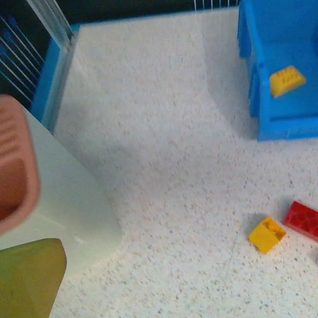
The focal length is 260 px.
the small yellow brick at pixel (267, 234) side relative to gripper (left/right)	right
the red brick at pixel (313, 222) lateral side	right
